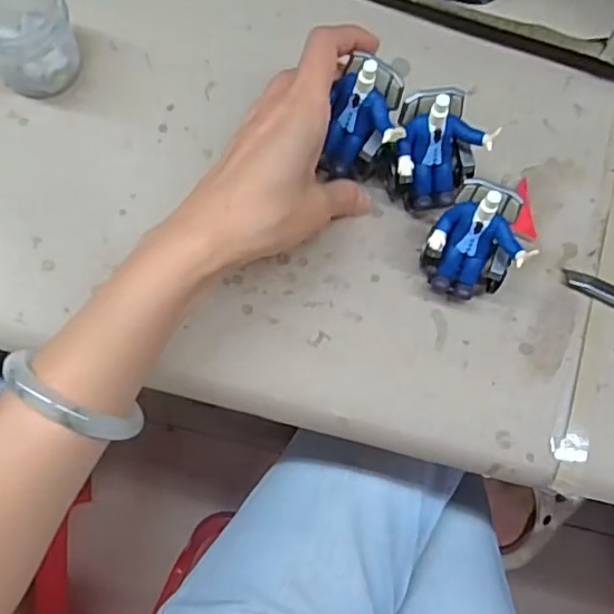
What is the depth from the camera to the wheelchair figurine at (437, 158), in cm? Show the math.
Opposite edges: (444, 89), (444, 208)
True size across the line of sight ~ 6.7 cm
Size in the image = 208 - 89 = 119 px
Focal length ~ 620 px
Depth = focal length * true size / size in the image = 620 * 6.7 / 119 = 34.9 cm
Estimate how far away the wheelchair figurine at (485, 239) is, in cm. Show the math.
Opposite edges: (517, 194), (439, 293)
True size across the line of sight ~ 6.9 cm
Size in the image = sqrt((517 - 439)**2 + (293 - 194)**2) = 126 px
Depth = focal length * true size / size in the image = 620 * 6.9 / 126 = 34.0 cm
